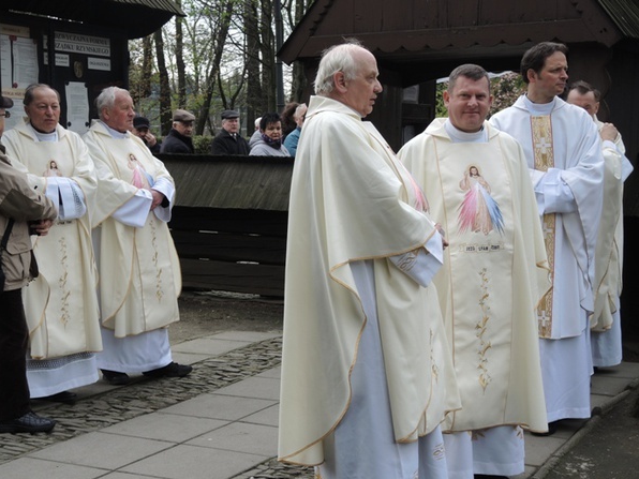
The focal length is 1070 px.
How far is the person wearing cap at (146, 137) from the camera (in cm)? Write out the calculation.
Endpoints: (135, 116), (157, 154)
True size ≈ 43.2 cm
Size in pixels = √((157 − 135)² + (154 − 116)²) = 44 px
Distance = focal length × true size ÷ size in pixels = 1070 × 43.2 ÷ 44 = 1050.5 cm
